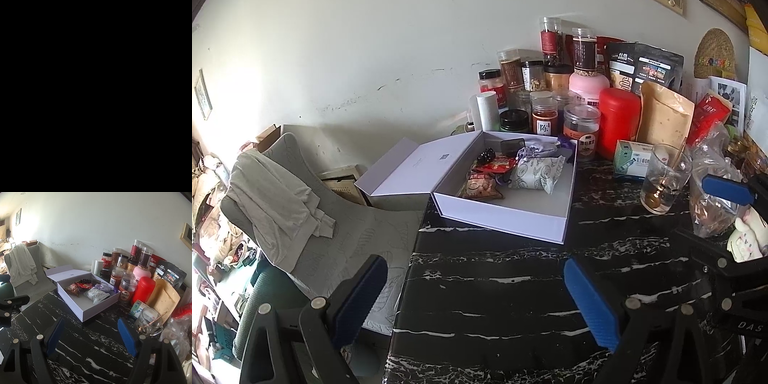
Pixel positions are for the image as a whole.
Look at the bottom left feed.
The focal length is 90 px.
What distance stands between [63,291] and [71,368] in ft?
1.01

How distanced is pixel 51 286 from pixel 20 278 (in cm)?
37.7

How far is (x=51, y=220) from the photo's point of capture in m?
0.70

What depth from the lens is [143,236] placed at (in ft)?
1.50

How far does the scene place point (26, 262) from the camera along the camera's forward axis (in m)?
0.72

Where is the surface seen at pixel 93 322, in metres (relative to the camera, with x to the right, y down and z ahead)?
(-0.008, 0.132, 0.336)

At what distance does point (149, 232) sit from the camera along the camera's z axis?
0.43 meters

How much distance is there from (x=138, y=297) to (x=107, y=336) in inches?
9.08

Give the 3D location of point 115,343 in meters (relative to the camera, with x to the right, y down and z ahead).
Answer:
(0.071, 0.191, 0.269)

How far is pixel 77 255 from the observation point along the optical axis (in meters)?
0.77

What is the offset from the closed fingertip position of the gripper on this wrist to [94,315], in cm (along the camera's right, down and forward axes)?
(-0.2, 6.7, 23.5)

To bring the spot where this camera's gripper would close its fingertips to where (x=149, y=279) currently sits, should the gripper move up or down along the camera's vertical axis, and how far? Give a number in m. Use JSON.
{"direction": "up", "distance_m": 0.087}

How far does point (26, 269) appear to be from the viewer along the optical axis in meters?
0.74

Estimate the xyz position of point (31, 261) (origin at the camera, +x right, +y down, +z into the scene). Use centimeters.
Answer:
(-70.3, -31.3, 78.7)

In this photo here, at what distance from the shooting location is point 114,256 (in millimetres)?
567

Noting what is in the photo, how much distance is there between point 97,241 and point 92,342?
2.122ft

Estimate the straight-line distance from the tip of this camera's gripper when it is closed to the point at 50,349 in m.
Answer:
0.07

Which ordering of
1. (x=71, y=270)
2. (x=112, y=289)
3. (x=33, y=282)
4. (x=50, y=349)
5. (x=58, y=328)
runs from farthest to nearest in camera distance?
(x=33, y=282) → (x=71, y=270) → (x=112, y=289) → (x=58, y=328) → (x=50, y=349)

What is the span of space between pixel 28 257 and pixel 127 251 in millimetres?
967

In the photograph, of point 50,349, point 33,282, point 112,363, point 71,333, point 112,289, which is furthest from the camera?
point 33,282

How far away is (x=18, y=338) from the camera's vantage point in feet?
0.65

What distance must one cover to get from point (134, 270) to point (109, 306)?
0.25 metres

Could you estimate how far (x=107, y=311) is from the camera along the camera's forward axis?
393 millimetres

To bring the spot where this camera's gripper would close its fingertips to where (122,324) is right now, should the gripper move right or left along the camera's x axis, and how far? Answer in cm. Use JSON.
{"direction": "right", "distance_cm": 3.8}

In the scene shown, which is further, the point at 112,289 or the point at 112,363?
the point at 112,289

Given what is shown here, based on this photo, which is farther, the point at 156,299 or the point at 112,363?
the point at 156,299

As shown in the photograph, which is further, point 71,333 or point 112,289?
point 112,289
